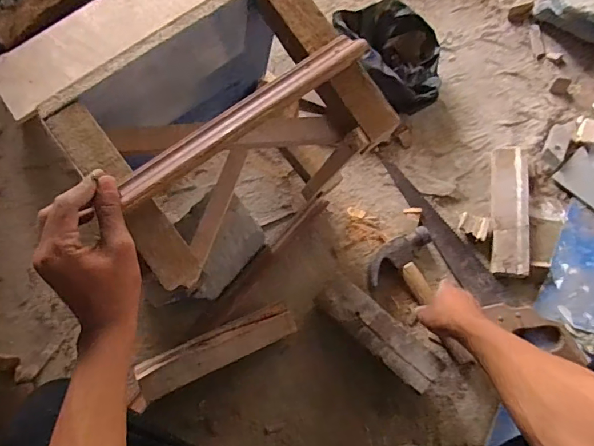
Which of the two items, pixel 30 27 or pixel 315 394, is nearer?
pixel 315 394

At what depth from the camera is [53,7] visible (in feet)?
2.78

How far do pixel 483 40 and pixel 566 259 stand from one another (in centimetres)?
43.0

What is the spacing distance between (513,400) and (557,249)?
1.400ft

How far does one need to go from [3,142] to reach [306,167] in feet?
1.81

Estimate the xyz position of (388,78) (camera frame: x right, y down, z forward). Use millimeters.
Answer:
(150, -240, 788)

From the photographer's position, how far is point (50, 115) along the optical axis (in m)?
0.41

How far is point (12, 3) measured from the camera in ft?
2.78

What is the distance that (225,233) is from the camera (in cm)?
67.3

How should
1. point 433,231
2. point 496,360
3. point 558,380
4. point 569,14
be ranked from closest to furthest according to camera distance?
point 558,380, point 496,360, point 433,231, point 569,14

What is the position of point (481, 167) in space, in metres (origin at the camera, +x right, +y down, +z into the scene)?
(0.312, -0.093, 0.809)

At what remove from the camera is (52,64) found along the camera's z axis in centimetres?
75.1

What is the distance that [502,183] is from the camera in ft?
2.52

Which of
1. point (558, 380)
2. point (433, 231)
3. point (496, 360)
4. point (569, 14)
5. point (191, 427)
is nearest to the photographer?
point (558, 380)

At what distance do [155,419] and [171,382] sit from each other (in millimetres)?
81

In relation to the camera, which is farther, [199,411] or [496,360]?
[199,411]

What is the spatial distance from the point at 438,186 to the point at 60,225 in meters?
0.62

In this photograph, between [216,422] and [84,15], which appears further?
[84,15]

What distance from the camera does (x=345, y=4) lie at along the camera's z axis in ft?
2.98

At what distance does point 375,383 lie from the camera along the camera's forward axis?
0.69 metres

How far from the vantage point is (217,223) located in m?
0.63

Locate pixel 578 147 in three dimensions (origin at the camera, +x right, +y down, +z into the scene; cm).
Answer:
(47.4, -12.4, 81.8)

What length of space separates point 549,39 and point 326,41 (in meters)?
0.61
